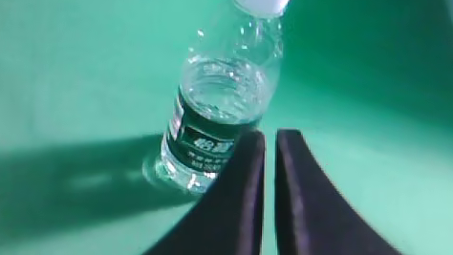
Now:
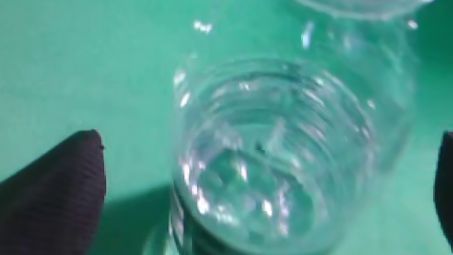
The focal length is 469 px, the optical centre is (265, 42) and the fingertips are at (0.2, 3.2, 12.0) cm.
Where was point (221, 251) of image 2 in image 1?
[199, 127]
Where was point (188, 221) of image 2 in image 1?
[185, 113]
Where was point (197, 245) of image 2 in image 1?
[186, 130]
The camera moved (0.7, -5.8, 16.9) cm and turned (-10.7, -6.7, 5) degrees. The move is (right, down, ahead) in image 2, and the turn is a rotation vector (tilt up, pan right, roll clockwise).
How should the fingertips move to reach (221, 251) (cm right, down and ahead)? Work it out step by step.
Match in image 1: (199, 127)
Lens distortion: small
Without the rotation = (199, 127) rotated by (10.7, 6.7, -5) degrees = (259, 41)
Parallax in y = 41 - 251 = -210 px
Pixels from centre = 41 - 42 = -1 px
Depth = (focal length * move down - pixels from centre * move ahead) / parallax = (469 * (-5.8) - (-1) * 16.9) / (-210) = (-2720.2 - (-16.9)) / (-210) = -2703.3 / (-210) = 12.9 cm
Right of the camera = (x - centre x) * depth / focal length = (221 - 265) * 12.9 / 469 = -1.2 cm
Down from the camera = (y - centre y) * depth / focal length = (251 - 42) * 12.9 / 469 = 5.7 cm
From the fingertips = (right, down, depth) - fingertips = (-1.2, 5.7, 12.9) - (0.2, 3.2, 12.0) = (-1.4, 2.5, 0.9) cm
Between the fingers? no
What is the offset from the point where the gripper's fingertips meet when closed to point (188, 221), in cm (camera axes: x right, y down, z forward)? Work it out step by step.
Match in image 1: (185, 113)
Lens distortion: small
Without the rotation = (185, 113) rotated by (10.7, 6.7, -5) degrees = (244, 29)
Parallax in y = 29 - 221 = -192 px
Pixels from centre = 29 - 42 = -13 px
Depth = (focal length * move down - pixels from centre * move ahead) / parallax = (469 * (-5.8) - (-13) * 16.9) / (-192) = (-2720.2 - (-219.7)) / (-192) = -2500.5 / (-192) = 13.0 cm
Right of the camera = (x - centre x) * depth / focal length = (188 - 265) * 13.0 / 469 = -2.1 cm
Down from the camera = (y - centre y) * depth / focal length = (221 - 42) * 13.0 / 469 = 5.0 cm
From the fingertips = (right, down, depth) - fingertips = (-2.1, 5.0, 13.0) - (0.2, 3.2, 12.0) = (-2.3, 1.8, 1.0) cm
Between the fingers? no
